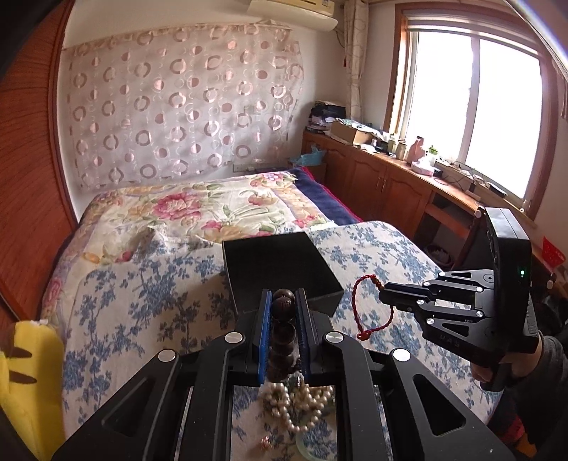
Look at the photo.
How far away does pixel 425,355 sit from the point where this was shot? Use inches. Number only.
9.0

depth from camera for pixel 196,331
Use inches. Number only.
9.5

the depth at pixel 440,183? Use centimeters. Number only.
113.5

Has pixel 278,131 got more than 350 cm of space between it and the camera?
no

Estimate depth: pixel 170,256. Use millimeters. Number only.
342

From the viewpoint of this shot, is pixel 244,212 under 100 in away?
yes

